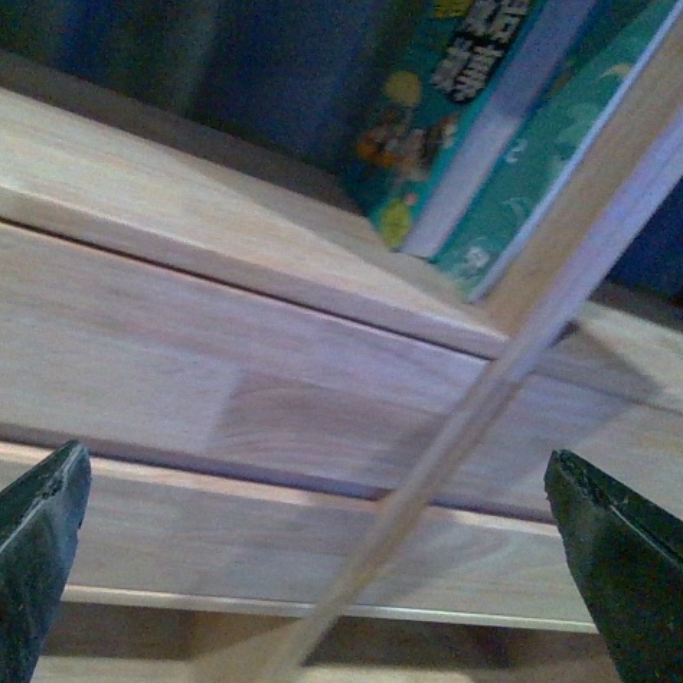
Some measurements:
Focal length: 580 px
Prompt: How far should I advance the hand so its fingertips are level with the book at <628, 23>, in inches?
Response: Approx. 12.1 in.

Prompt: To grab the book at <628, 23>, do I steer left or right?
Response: From what I can see, right.

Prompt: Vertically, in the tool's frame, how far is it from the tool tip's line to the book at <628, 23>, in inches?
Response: That's 2.6 in up, gripper frame.

